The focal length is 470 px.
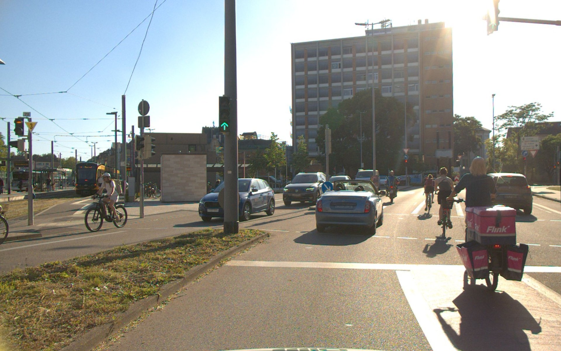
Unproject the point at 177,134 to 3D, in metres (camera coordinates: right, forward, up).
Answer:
(-15.08, 66.07, 5.00)

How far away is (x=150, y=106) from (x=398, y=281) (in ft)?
48.6

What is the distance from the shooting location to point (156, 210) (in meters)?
22.3

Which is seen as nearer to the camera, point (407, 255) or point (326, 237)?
point (407, 255)

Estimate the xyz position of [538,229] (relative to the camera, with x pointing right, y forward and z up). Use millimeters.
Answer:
(7529, 14050, -1609)

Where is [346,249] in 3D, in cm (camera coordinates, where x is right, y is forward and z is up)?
(129, 994, -154)

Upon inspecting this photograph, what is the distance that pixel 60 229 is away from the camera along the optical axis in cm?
1511

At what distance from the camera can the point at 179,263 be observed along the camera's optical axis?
755cm

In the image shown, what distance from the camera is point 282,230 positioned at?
1315cm

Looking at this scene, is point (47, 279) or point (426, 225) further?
point (426, 225)

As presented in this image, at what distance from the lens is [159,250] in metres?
8.67

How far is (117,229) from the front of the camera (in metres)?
14.8

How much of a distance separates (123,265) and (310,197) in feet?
58.8

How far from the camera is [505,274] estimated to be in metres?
6.44

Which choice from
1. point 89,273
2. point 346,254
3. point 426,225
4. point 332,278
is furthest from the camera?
point 426,225

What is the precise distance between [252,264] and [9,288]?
371 cm

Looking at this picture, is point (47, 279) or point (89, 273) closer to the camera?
point (47, 279)

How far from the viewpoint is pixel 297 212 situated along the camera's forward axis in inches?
770

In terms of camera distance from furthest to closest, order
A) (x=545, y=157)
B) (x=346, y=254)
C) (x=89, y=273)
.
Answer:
(x=545, y=157) > (x=346, y=254) > (x=89, y=273)

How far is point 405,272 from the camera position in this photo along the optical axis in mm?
7700

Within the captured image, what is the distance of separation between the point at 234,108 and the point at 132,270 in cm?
532

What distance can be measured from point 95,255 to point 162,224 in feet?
26.8

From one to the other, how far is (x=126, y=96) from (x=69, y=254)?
2628 cm
